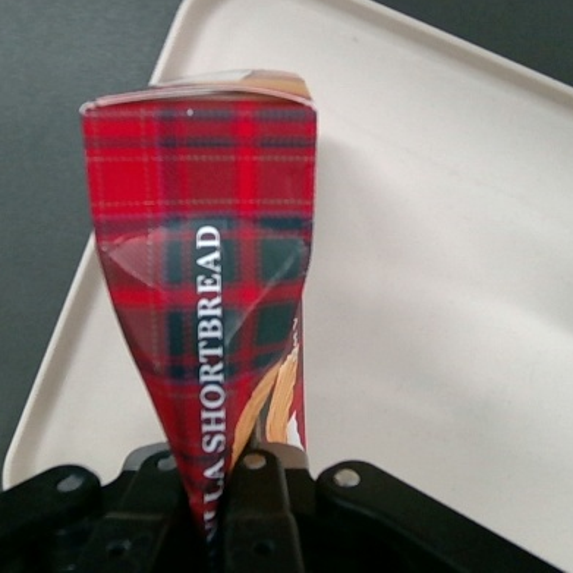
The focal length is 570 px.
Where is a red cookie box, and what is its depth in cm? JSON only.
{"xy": [202, 295], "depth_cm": 9.9}
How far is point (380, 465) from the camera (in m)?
0.254
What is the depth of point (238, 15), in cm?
24.1
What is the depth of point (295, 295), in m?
0.105
